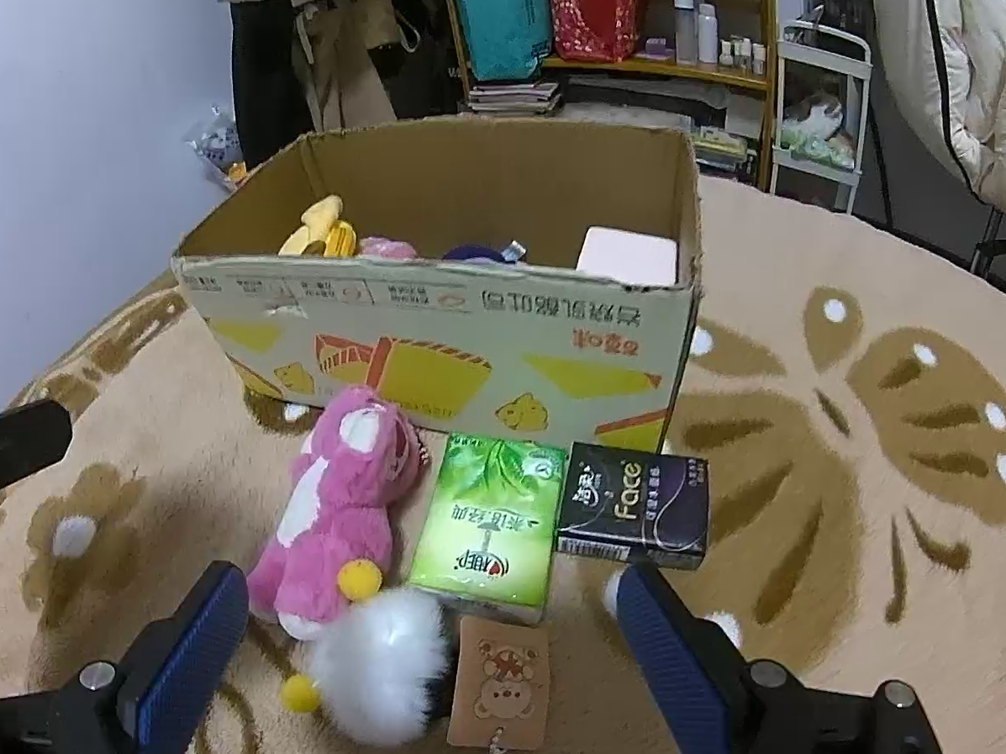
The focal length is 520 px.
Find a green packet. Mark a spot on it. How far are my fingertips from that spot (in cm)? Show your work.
Where the fingertips would meet: pixel (437, 569), depth ≈ 12.9 cm
Green packet: pixel (487, 538), depth ≈ 19.7 cm
Ahead = object depth − fingertip depth = 19.7 − 12.9 = 6.8 cm
Right of the fingertips ≈ 2.0 cm
Down from the fingertips ≈ 0.7 cm
Straight-line distance = √(ahead² + right² + down²) = √(6.8² + 2.0² + 0.7²) = 7.1 cm
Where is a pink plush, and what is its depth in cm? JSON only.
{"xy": [357, 462], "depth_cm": 20.0}
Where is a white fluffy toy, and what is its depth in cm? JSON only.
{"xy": [376, 663], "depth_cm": 16.5}
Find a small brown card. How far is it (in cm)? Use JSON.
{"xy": [502, 686], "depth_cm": 17.5}
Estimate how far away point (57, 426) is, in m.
0.12
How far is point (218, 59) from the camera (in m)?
1.00
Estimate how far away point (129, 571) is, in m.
0.24
